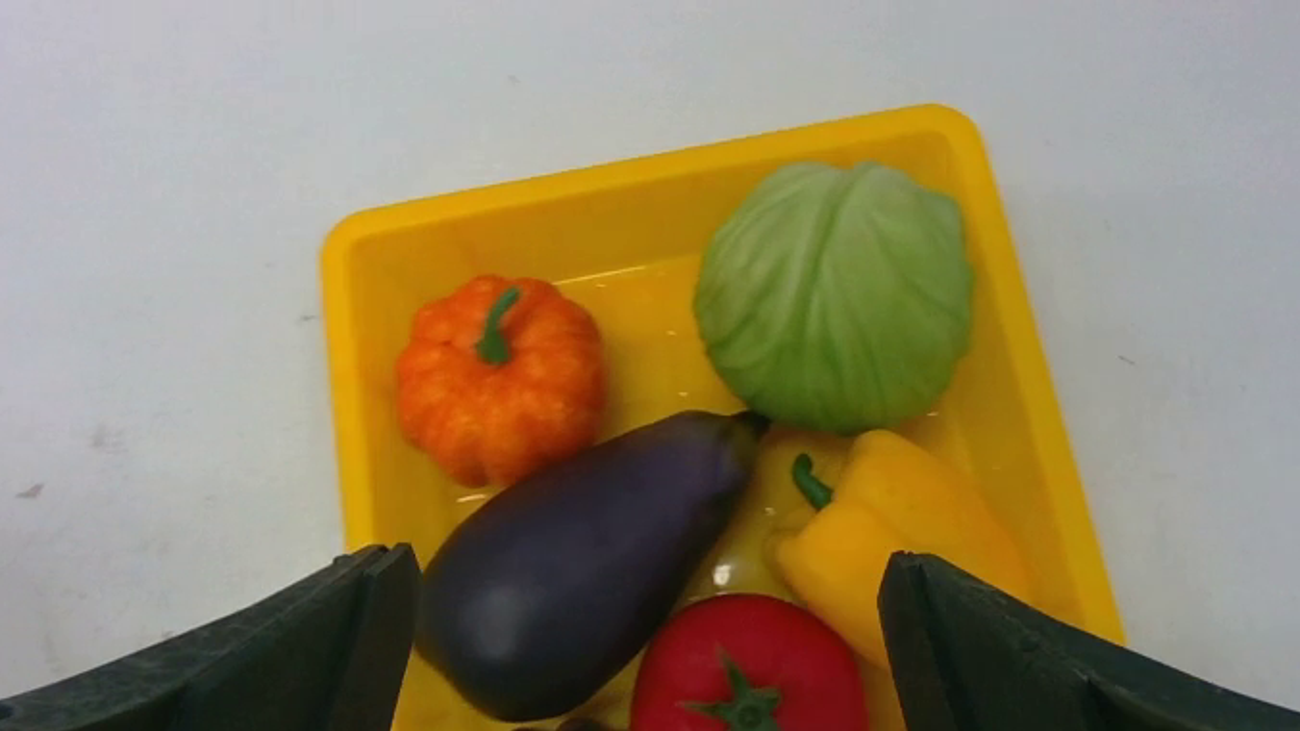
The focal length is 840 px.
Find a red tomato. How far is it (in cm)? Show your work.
Location: (745, 706)
Edge pixels: (631, 719), (866, 719)
Span in pixels = 866 − 631 = 235 px
Real span ≈ 7.5 cm
Depth = focal length × real span / span in pixels = 840 × 7.5 / 235 = 26.8 cm
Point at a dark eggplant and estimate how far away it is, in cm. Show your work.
Location: (558, 572)
Edge pixels: (453, 683), (721, 415)
Span in pixels = √((721 − 453)² + (683 − 415)²) = 379 px
Real span ≈ 13.2 cm
Depth = focal length × real span / span in pixels = 840 × 13.2 / 379 = 29.3 cm
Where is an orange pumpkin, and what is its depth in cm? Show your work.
Location: (502, 374)
Edge pixels: (397, 380), (604, 380)
Span in pixels = 604 − 397 = 207 px
Real span ≈ 7.7 cm
Depth = focal length × real span / span in pixels = 840 × 7.7 / 207 = 31.2 cm
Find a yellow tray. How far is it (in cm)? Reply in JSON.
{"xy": [604, 229], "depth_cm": 33.2}
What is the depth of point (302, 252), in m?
0.377
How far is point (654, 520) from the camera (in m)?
0.280
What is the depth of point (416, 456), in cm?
32.0
